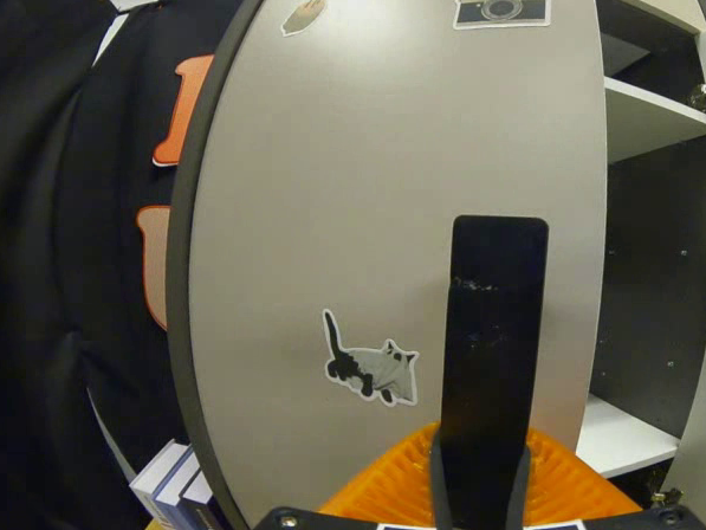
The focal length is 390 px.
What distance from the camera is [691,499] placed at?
0.705ft

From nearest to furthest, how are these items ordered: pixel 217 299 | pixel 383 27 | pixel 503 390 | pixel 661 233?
pixel 503 390 < pixel 383 27 < pixel 217 299 < pixel 661 233

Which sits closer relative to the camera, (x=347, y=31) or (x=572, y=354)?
(x=572, y=354)

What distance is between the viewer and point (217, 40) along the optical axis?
74.1 cm

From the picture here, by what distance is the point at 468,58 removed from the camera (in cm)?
17.2

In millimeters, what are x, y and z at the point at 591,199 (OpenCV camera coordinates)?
(107, -34, 145)

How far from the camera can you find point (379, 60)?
0.199 m

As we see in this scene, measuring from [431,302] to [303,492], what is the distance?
18.8 centimetres

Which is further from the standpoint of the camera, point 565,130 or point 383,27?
point 383,27

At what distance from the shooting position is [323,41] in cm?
21.9

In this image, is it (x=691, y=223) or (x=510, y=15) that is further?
(x=691, y=223)

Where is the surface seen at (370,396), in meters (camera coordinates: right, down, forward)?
(0.005, 0.082, 0.198)

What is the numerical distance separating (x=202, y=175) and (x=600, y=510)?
0.294m

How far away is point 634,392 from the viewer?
0.378 metres

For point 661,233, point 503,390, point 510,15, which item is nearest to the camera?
point 503,390

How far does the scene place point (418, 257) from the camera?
0.608 feet

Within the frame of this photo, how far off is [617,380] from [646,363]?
0.070 m

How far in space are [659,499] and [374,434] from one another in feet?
1.278

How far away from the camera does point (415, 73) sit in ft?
0.616

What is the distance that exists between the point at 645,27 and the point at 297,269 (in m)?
0.517

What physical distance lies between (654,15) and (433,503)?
0.559m

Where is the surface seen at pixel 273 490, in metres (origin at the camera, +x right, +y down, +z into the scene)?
(-0.077, 0.189, 0.237)

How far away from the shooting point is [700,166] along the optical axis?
0.282 m
